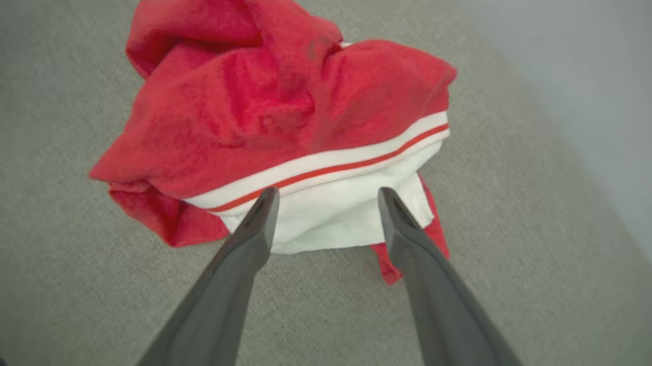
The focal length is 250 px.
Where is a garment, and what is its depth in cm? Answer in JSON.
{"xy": [265, 102], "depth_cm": 11.5}
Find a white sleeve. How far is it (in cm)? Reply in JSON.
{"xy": [330, 218], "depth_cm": 14.0}
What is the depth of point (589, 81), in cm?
32.9
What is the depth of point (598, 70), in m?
0.31
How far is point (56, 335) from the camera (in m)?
0.15
